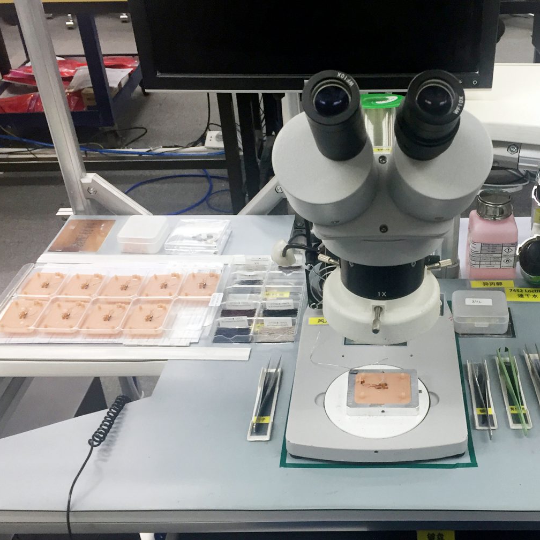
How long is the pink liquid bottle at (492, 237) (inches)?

~5 in.

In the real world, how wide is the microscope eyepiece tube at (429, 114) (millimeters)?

~48 mm.

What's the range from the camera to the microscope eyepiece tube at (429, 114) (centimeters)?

~63 cm.

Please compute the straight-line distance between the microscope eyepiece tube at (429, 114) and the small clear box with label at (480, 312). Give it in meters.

~0.40 m.

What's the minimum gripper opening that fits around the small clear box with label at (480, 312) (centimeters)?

~7 cm.

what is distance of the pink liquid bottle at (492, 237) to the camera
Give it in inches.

~40 in.

